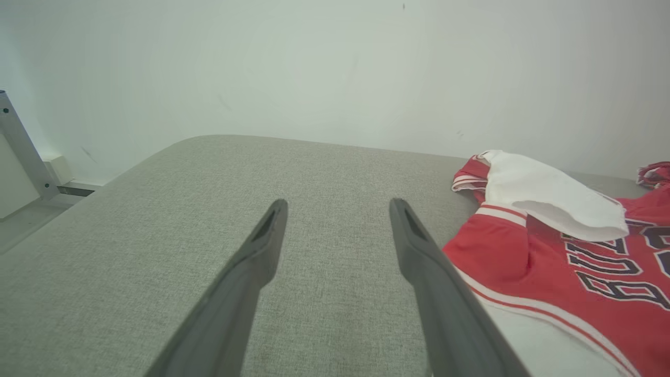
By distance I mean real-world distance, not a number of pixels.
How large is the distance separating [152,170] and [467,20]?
0.65 m

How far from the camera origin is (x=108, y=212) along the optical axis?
27.8 centimetres

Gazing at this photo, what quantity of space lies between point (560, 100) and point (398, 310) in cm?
67.8

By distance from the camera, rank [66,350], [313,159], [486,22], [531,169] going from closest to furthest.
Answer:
[66,350] < [531,169] < [313,159] < [486,22]

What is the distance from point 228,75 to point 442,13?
0.49m

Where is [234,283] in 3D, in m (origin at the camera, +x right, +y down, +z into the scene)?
(-0.028, 0.023, 0.069)

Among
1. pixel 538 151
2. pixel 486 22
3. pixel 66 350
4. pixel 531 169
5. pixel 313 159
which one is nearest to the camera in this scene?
pixel 66 350

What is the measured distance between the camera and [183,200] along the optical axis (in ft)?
0.97

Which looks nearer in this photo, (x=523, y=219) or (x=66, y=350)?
(x=66, y=350)

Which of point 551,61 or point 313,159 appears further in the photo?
point 551,61

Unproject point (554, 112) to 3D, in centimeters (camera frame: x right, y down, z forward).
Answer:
(52.1, -20.5, 58.2)

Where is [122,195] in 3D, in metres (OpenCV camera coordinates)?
(-0.263, -0.005, 0.307)

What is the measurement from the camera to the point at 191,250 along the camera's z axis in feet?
0.77

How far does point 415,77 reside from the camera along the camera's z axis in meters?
0.57

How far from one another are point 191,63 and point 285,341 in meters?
0.67

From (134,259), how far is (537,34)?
782mm

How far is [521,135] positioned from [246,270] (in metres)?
0.75

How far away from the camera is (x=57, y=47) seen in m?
0.59

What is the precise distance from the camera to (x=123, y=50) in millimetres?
588

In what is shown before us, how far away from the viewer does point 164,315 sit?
18.5 cm

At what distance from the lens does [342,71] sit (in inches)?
22.73

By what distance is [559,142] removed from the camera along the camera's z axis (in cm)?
61.4

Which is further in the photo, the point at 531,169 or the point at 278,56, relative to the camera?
the point at 278,56
